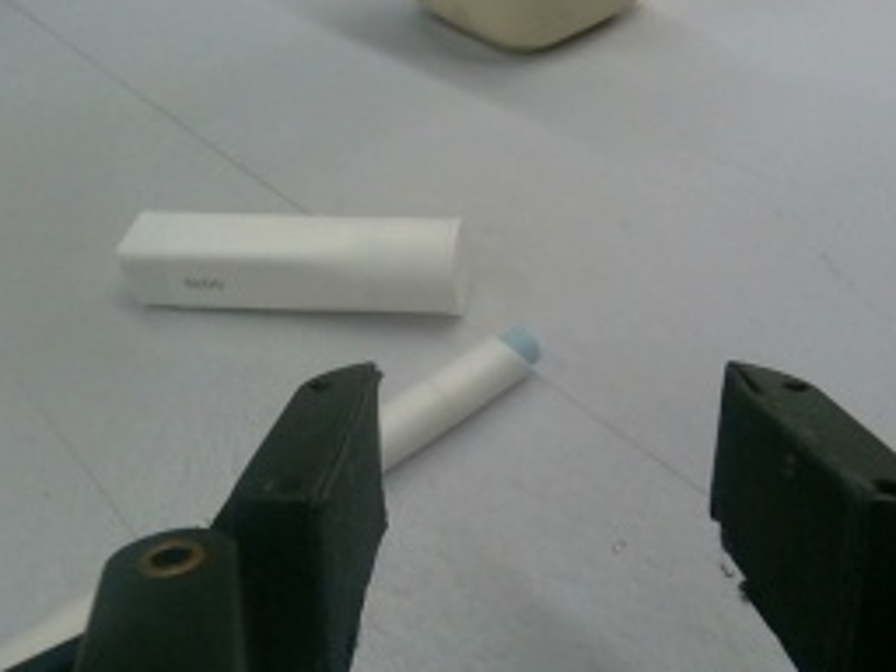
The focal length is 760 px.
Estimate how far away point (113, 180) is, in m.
0.248
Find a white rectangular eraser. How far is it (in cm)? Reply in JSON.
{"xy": [306, 264], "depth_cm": 18.9}
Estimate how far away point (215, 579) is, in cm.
6.4
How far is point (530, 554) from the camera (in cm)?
15.5
